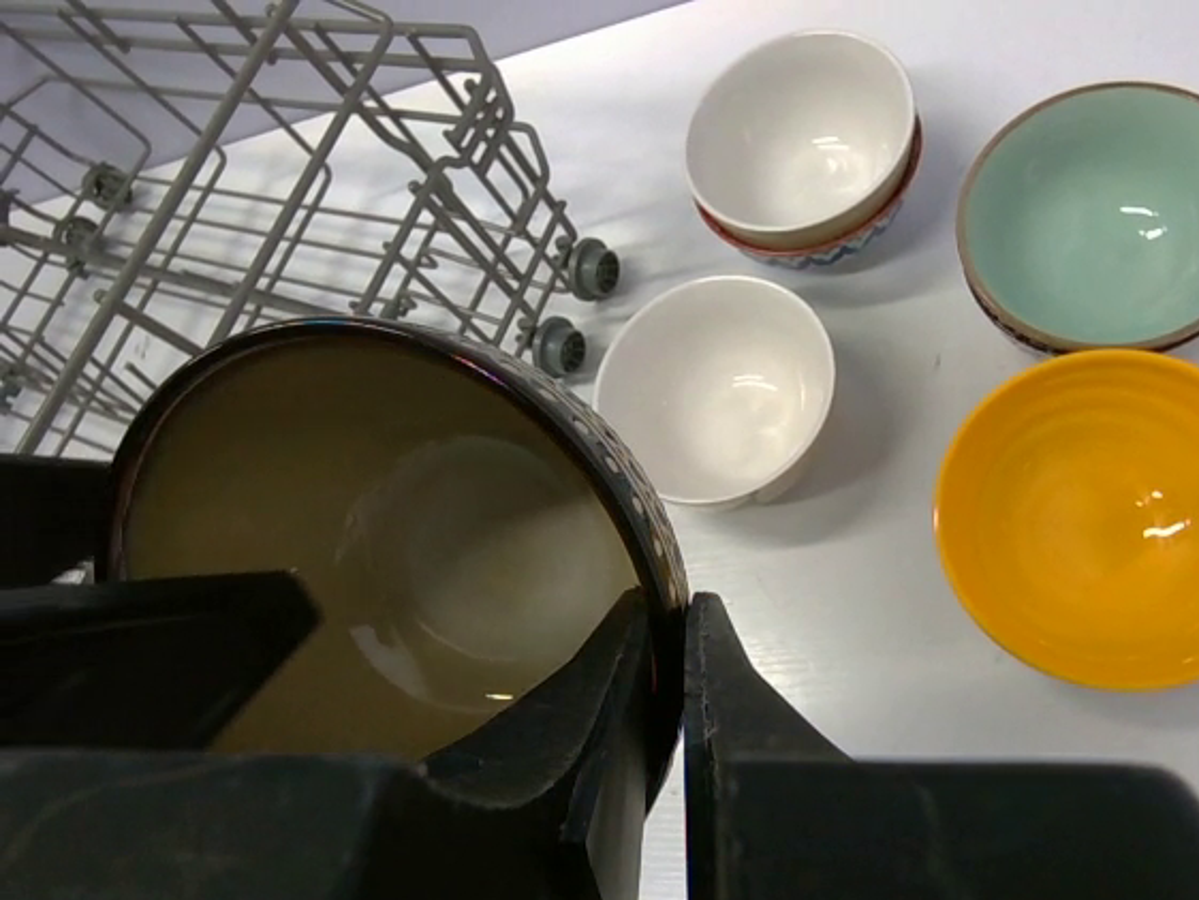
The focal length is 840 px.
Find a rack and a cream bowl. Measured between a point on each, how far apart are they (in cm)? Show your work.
Rack: pixel (139, 257), depth ≈ 26.8 cm
Cream bowl: pixel (800, 137), depth ≈ 44.8 cm
Difference in the image plane ≈ 26.3 cm
Depth difference = 44.8 − 26.8 = 18.0 cm
Straight-line distance = √(difference in the image plane² + depth difference²) = √(26.3² + 18.0²) = 31.9 cm
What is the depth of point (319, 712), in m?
0.18
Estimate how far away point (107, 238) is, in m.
0.65
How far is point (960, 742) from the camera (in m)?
0.37
